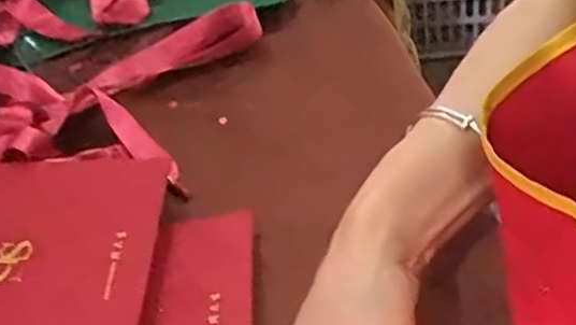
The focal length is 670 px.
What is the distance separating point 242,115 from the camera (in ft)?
1.52

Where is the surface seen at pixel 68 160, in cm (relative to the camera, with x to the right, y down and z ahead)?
(-13.7, 0.0, 44.2)

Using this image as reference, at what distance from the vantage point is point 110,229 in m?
0.40

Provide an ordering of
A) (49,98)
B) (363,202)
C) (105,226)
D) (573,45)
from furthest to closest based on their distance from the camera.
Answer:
(49,98) → (105,226) → (363,202) → (573,45)

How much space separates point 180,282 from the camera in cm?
37.9

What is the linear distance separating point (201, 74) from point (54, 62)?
11.7 cm

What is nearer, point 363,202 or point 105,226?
point 363,202

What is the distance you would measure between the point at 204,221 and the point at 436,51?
79.7cm

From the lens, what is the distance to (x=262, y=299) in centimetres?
37.4

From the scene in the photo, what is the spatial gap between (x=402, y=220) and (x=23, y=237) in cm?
24.0

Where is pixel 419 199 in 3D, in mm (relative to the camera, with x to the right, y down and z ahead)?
(57, 16, 289)

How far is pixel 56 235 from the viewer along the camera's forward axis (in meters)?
0.41

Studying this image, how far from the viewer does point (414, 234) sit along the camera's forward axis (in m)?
0.29

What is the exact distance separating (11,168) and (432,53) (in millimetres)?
812

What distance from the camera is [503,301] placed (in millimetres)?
348

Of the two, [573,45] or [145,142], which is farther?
[145,142]

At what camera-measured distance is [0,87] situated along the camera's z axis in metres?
0.48

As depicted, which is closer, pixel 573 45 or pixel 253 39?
pixel 573 45

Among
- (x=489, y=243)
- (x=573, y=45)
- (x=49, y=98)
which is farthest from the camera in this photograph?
(x=49, y=98)

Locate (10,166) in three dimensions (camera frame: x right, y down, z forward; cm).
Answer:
(-17.1, 0.3, 43.7)

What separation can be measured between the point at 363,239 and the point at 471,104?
0.09 m

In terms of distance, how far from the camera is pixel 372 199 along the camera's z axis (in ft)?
0.93

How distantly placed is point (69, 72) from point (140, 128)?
10.3cm
